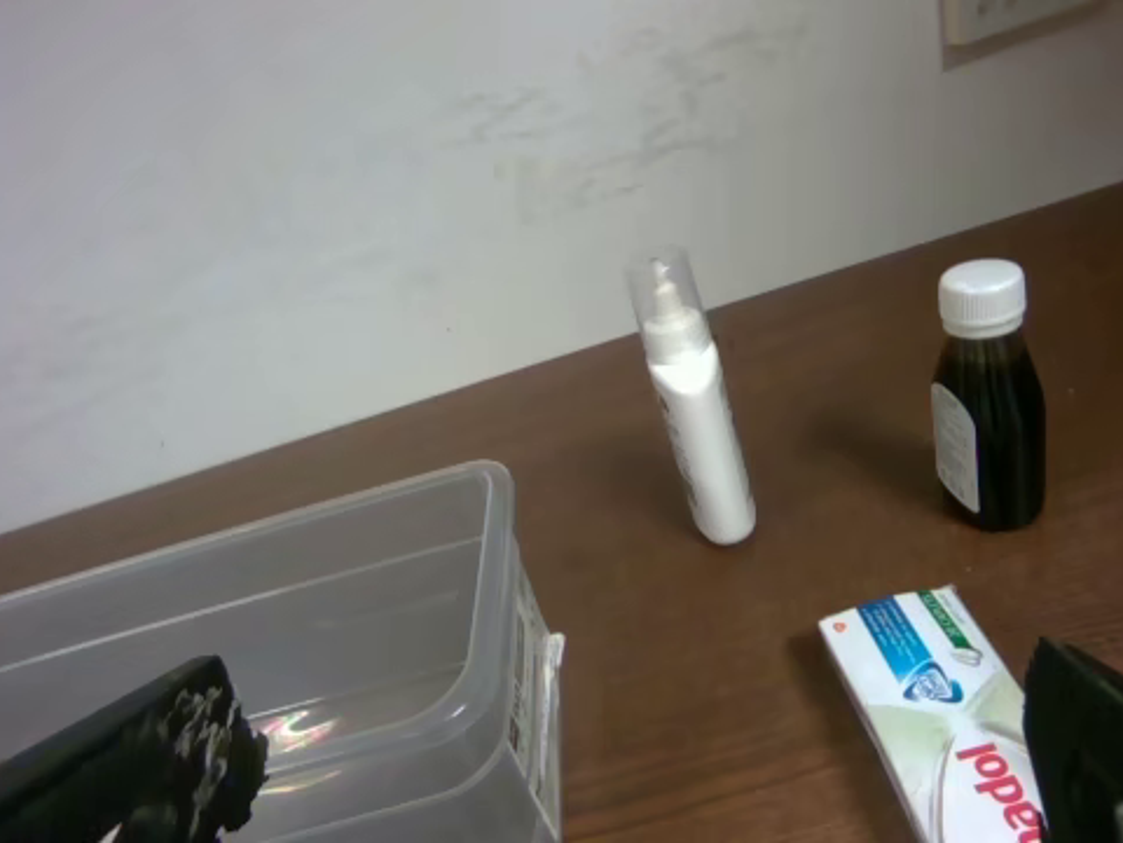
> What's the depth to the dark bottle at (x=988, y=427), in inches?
12.0
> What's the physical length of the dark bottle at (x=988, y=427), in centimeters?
11.6
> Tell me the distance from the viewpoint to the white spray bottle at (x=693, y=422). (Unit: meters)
0.334
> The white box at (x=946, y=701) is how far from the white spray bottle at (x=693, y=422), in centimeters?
14.7
